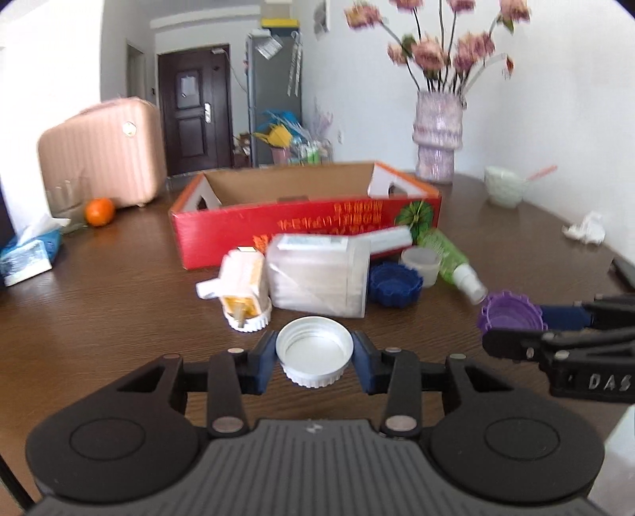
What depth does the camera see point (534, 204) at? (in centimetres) 57.7 cm
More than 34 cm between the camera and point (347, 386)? No
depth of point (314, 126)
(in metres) 2.439 m
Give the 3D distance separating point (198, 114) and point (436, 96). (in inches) 172.5 in
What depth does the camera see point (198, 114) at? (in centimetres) 390.4 cm
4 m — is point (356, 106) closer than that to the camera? Yes
